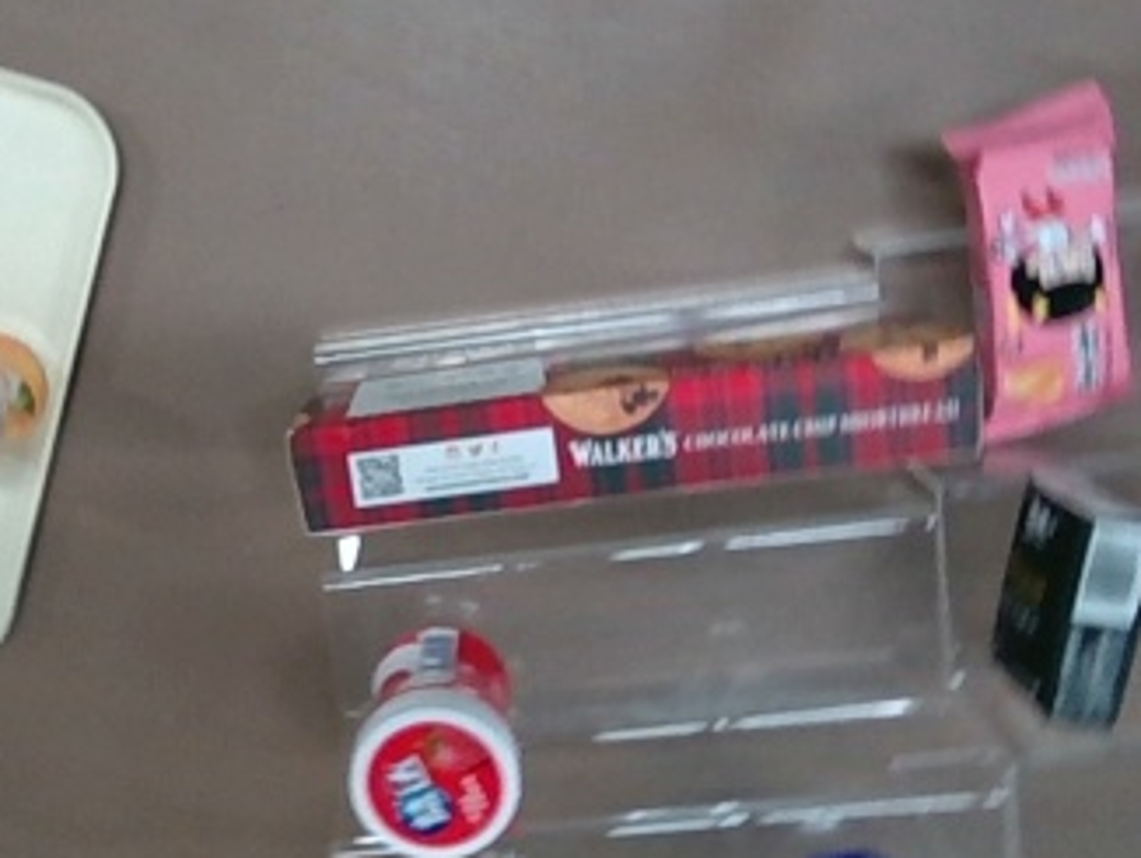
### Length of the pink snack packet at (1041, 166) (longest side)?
Around 11.6 cm.

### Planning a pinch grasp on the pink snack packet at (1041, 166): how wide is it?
Around 5.1 cm.

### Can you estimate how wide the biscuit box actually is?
Around 4.5 cm.

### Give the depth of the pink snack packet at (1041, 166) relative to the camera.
Around 48.5 cm.

